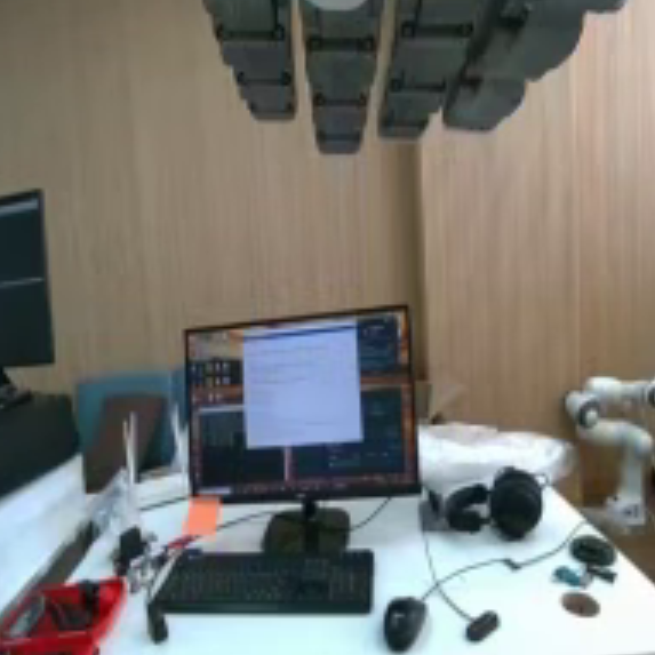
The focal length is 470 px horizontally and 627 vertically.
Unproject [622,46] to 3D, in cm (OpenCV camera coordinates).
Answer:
(157.8, -113.7, 255.7)

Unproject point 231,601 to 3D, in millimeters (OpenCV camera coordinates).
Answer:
(-187, 403, 906)

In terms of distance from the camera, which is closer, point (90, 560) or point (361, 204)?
point (90, 560)

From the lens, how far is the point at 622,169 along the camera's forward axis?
102.37 inches

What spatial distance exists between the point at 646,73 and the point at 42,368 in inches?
141.36

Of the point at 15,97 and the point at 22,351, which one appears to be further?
the point at 15,97

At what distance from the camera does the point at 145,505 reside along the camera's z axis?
1.351m

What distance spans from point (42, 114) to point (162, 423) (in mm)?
1496

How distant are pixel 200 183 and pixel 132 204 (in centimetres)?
40.2

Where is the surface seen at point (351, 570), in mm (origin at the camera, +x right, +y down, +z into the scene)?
(48, 373, 956)

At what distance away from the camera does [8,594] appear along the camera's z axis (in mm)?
1013

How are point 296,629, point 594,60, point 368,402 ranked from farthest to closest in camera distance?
1. point 594,60
2. point 368,402
3. point 296,629

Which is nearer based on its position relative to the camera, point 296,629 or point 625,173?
point 296,629

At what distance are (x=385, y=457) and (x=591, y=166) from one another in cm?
219.2

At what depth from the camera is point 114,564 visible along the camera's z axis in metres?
1.067

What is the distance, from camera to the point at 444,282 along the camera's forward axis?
2568mm

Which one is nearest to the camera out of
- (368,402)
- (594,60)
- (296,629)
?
(296,629)

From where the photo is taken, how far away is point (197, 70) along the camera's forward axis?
8.484ft

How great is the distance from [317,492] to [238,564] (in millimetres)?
210

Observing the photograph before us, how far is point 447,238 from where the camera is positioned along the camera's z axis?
2.539 m

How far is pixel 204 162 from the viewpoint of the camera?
2.628 metres

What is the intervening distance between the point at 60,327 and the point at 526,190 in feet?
8.757

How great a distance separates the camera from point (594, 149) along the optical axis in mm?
2583
